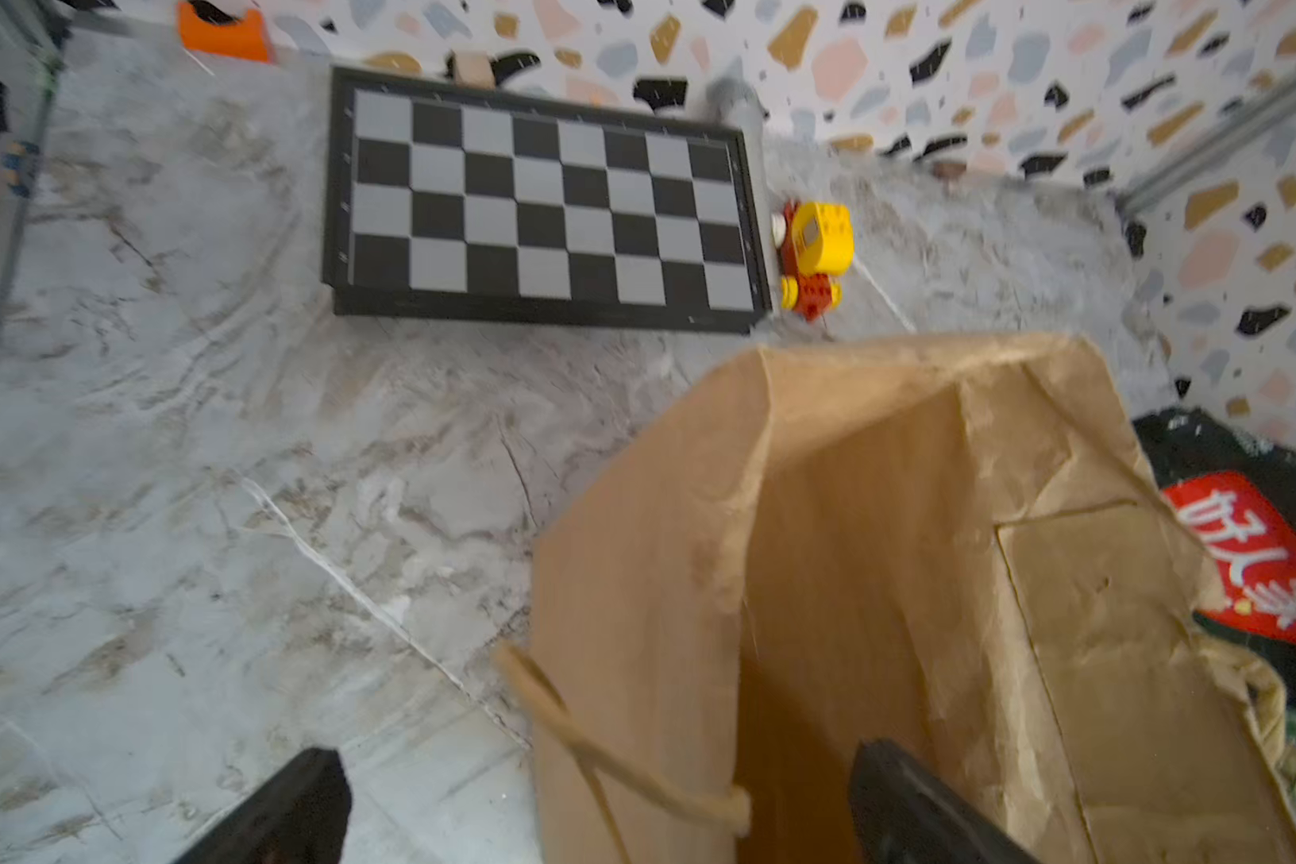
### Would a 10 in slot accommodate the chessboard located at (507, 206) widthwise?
yes

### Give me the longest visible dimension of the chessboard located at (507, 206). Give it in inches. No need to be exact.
I'd say 14 in.

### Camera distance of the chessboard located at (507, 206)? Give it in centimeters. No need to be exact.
It's roughly 42 cm from the lens.

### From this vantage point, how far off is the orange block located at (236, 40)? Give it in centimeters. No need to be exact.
Looks like 43 cm.

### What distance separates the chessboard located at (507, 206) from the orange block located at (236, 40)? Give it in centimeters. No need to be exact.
Around 26 cm, point to point.

